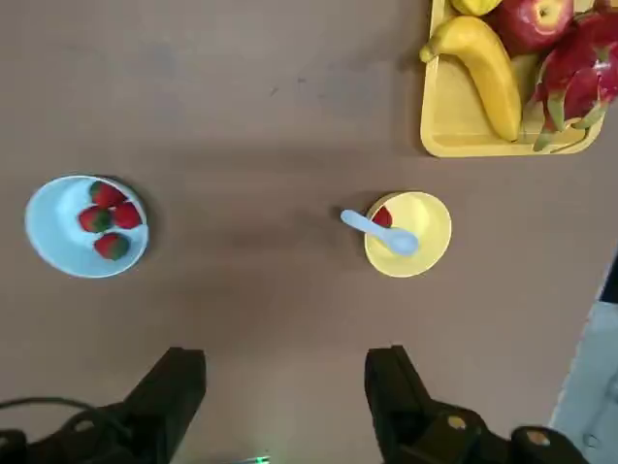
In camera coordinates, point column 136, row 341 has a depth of 52 cm.
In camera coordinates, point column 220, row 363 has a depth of 56 cm.
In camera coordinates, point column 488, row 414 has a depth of 71 cm.
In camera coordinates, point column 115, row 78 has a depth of 41 cm.
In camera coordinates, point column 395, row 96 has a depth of 47 cm.
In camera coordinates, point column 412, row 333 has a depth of 60 cm.
